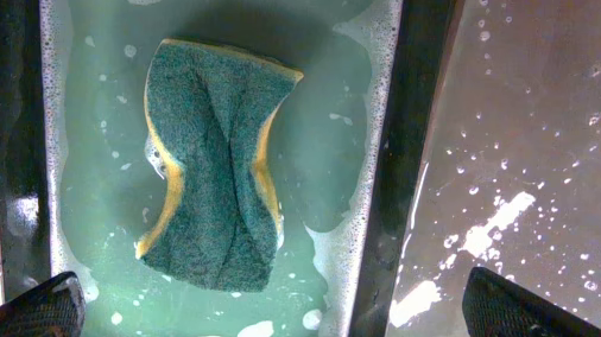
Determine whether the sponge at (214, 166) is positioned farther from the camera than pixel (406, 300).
no
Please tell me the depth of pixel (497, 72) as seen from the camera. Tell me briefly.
Seen from the camera, pixel (497, 72) lies at a depth of 222 mm.
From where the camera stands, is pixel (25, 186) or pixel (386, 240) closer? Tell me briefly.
In the depth comparison of pixel (25, 186) and pixel (386, 240), the closer one is pixel (25, 186).
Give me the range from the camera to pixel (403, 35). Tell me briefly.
The estimated depth of pixel (403, 35) from the camera is 202 mm.
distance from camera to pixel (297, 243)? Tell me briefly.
In camera coordinates, pixel (297, 243) has a depth of 225 mm.
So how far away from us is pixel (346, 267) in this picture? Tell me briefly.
The range from the camera to pixel (346, 267) is 233 mm.
